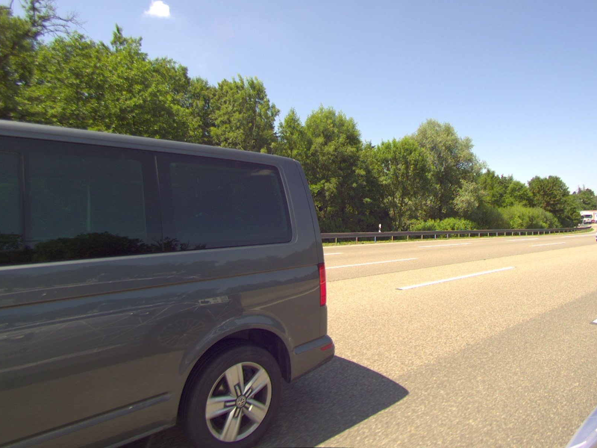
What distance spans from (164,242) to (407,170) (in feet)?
116

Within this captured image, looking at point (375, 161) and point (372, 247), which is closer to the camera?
point (372, 247)

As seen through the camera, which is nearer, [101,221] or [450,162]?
[101,221]

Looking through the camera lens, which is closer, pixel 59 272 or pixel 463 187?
pixel 59 272

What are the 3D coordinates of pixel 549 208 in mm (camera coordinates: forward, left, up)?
(67492, -47129, 2738)

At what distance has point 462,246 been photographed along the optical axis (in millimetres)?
20401

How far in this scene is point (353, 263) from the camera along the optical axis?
12.9 m

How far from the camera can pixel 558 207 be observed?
7236 cm

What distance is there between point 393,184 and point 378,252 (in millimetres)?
19537

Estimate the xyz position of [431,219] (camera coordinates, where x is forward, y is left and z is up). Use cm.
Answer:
(4279, -1565, 46)

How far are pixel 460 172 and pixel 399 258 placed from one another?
39643 mm

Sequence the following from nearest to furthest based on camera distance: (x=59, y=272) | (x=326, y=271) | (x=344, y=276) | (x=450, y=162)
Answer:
1. (x=59, y=272)
2. (x=344, y=276)
3. (x=326, y=271)
4. (x=450, y=162)

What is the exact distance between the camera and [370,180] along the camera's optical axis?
1400 inches

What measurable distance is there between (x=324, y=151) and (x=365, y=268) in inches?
782

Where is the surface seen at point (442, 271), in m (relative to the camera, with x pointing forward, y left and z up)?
(10.48, -4.15, -1.30)

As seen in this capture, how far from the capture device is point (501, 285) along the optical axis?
8175mm

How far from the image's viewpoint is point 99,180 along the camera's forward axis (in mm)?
1962

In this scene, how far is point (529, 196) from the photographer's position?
68.9 meters

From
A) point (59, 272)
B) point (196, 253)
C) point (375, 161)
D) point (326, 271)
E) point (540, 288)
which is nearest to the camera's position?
point (59, 272)

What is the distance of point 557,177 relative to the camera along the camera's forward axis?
68474 mm

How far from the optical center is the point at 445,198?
48391 mm

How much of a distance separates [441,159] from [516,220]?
59.9ft

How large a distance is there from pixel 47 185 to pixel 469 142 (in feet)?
177
